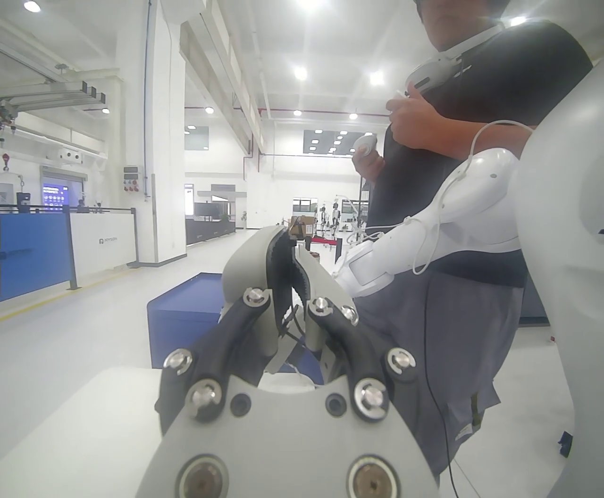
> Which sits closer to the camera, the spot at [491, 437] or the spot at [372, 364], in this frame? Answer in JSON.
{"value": "spot at [372, 364]"}
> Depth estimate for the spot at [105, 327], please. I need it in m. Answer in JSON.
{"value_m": 2.06}
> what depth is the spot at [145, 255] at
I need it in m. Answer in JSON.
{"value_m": 4.39}
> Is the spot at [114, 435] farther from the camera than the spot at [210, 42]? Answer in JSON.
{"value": false}
